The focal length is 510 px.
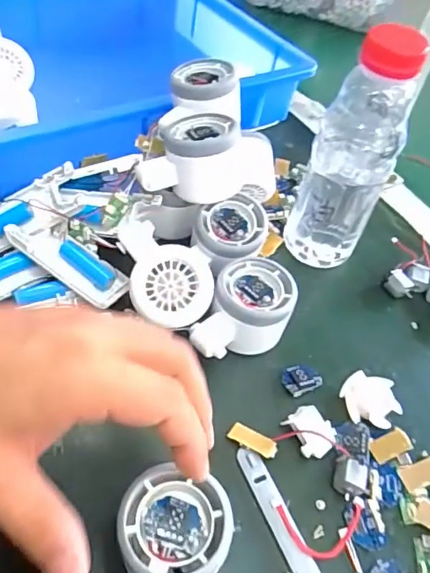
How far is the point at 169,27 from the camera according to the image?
690 mm

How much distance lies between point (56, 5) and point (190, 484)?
0.580m

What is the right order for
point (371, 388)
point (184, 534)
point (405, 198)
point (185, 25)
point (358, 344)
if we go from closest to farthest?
point (184, 534)
point (371, 388)
point (358, 344)
point (405, 198)
point (185, 25)

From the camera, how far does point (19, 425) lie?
0.667 ft

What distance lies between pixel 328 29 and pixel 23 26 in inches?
19.39

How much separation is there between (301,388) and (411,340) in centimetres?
11.5

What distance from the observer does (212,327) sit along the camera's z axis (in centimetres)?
36.6

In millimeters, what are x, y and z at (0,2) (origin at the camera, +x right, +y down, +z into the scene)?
(-248, -328, 575)

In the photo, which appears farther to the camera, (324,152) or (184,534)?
(324,152)

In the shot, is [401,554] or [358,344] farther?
[358,344]

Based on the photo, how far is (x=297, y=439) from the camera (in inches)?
13.65

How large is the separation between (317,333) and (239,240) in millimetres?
98

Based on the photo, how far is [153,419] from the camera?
21.9cm

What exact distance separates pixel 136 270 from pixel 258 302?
0.296 ft

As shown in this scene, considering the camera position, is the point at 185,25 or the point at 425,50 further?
the point at 185,25

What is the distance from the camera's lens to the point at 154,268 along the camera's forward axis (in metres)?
0.351

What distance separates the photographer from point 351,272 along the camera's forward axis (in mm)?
460

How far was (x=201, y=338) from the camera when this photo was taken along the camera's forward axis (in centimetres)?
35.9

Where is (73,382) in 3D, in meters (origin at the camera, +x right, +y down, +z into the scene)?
(-0.057, 0.039, 0.204)

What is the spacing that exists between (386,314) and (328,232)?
0.281ft

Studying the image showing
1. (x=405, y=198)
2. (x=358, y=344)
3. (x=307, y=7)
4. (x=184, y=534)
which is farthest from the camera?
(x=307, y=7)

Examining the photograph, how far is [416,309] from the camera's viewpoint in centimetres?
44.4

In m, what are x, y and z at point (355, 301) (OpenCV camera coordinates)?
(0.122, 0.013, 0.446)
